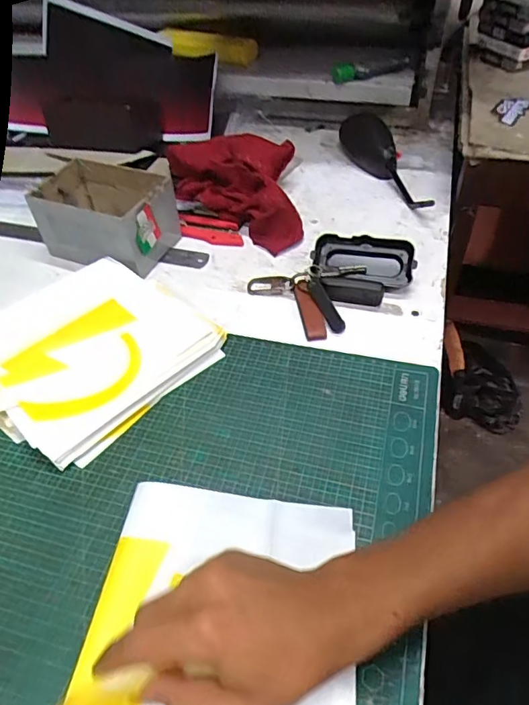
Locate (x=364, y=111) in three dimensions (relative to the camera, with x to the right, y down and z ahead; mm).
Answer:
(173, -415, 861)

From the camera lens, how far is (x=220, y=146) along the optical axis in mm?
692

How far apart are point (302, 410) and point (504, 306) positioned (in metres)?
0.860

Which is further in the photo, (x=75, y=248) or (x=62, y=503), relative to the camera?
(x=75, y=248)

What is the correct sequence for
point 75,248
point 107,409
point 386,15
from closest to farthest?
point 107,409
point 75,248
point 386,15

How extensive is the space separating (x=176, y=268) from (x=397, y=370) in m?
0.303

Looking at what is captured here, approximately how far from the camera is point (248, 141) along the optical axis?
70.9 centimetres

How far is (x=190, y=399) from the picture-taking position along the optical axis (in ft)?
1.538

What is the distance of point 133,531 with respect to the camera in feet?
1.142

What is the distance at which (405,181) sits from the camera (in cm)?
74.6

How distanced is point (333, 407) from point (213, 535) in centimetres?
16.0

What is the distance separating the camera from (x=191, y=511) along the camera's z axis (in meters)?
0.357

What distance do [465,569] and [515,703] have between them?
0.618 feet

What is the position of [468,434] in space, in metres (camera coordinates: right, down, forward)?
(0.522, 0.210, 1.278)

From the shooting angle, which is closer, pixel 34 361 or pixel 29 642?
pixel 29 642

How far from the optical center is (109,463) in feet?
1.394

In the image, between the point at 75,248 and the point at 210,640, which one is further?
the point at 75,248

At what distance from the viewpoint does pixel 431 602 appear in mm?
285

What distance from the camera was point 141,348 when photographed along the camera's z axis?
48.9cm

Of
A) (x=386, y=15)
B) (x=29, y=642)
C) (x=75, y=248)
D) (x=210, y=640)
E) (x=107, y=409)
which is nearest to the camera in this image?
(x=210, y=640)

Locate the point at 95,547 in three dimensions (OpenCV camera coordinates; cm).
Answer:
(-12.6, 14.6, 37.5)

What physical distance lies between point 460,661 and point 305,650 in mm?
241

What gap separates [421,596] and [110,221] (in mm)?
473
